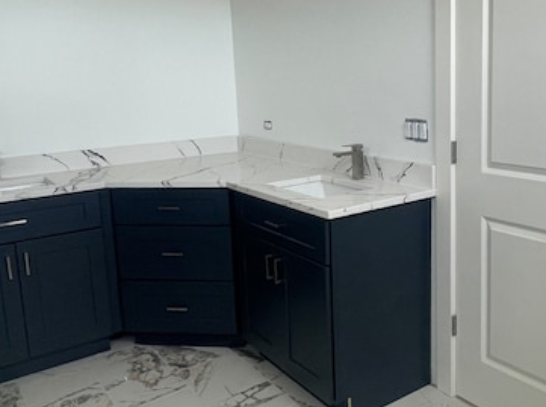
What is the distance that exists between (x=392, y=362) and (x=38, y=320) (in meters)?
1.69

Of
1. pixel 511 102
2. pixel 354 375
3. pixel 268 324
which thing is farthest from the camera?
pixel 268 324

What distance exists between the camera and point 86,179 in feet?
9.86

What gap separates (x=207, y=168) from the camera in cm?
322

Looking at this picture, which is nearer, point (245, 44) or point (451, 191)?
point (451, 191)

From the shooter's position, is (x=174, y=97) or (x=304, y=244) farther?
(x=174, y=97)

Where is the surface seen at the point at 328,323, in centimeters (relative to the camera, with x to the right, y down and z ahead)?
(22, 45, 215)

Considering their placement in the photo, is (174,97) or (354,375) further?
(174,97)

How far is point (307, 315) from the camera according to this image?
7.50ft

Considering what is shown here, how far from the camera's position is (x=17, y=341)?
9.34 feet

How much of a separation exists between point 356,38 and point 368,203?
89 centimetres

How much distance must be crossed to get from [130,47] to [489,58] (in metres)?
2.23

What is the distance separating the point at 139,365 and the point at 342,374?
117cm

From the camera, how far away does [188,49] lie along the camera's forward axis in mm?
3547

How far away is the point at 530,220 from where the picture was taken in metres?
1.87

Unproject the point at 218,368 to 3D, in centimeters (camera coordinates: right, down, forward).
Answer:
(-25, 79, 281)

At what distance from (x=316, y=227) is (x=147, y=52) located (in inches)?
74.6

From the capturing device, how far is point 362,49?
251cm

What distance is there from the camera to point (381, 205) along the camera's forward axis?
7.03 ft

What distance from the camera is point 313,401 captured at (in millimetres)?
2439

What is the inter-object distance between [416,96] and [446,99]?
19 cm

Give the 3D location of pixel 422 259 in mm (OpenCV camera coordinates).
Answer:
(633, 236, 2299)

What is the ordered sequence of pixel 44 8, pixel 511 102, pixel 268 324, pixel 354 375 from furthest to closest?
pixel 44 8, pixel 268 324, pixel 354 375, pixel 511 102
